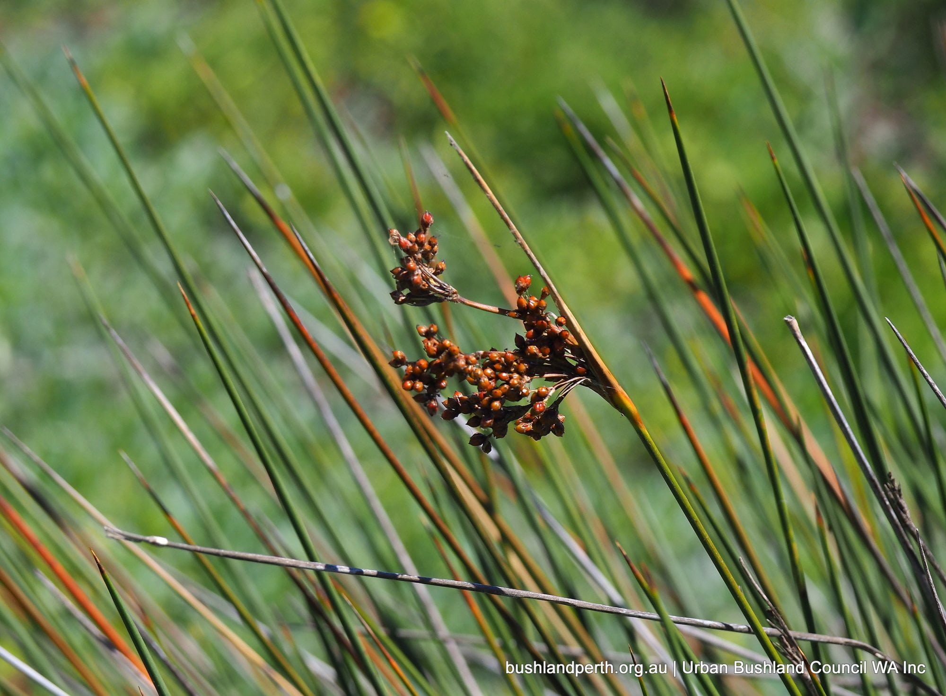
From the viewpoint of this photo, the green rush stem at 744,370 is 30.1 cm away.
